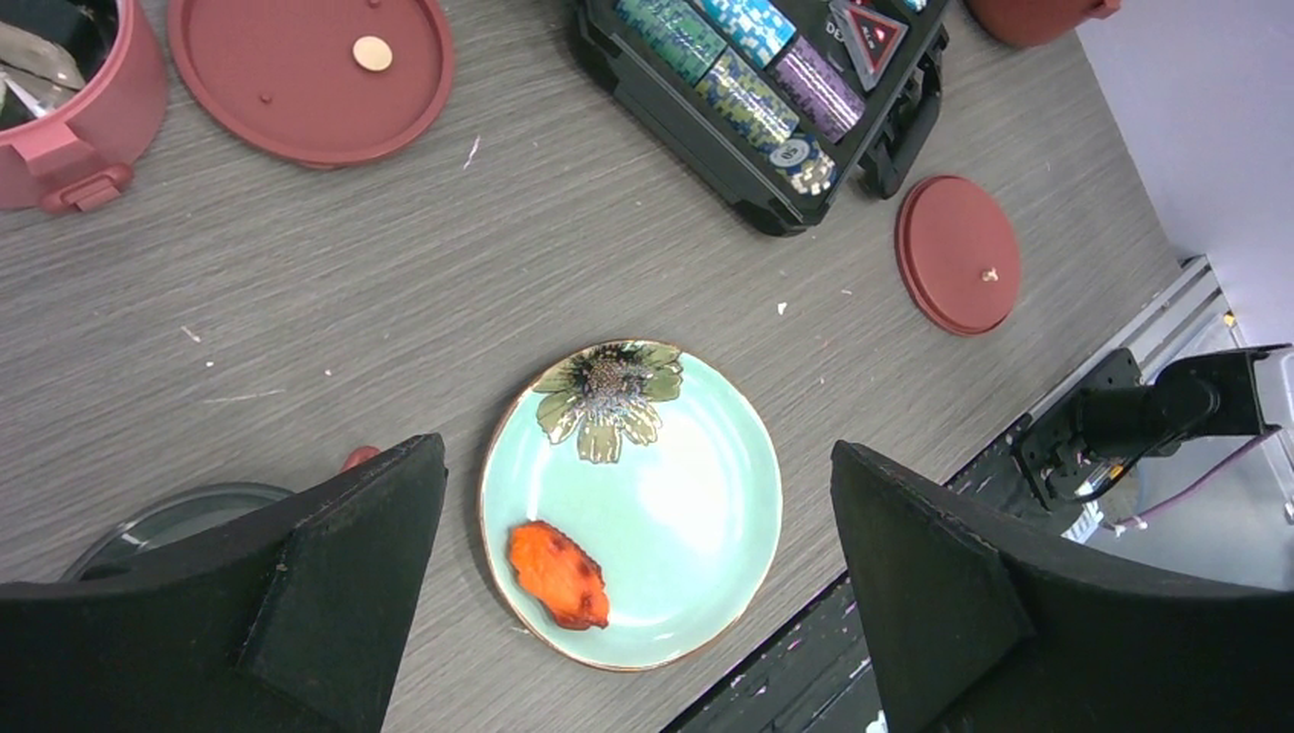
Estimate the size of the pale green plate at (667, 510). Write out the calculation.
Physical span ~ 19.5 cm
Edges: (531, 384), (728, 626)
Span in the image = sqrt((728 - 531)**2 + (626 - 384)**2) = 312 px
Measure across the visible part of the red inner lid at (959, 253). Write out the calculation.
Physical span ~ 13.9 cm
Edges: (959, 177), (959, 333)
Span in the image = 333 - 177 = 156 px
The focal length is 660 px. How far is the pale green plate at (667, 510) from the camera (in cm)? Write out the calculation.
Distance = focal length * physical span / span in the image = 660 * 19.5 / 312 = 41.2 cm
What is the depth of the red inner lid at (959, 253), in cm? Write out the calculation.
Distance = focal length * physical span / span in the image = 660 * 13.9 / 156 = 58.8 cm
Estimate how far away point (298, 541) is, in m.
0.09
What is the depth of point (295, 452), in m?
0.35
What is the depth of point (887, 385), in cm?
52.3
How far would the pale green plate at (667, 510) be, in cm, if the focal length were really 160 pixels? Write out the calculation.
Distance = focal length * physical span / span in the image = 160 * 19.5 / 312 = 10.0 cm
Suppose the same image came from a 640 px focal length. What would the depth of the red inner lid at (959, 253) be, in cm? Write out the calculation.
Distance = focal length * physical span / span in the image = 640 * 13.9 / 156 = 57.0 cm
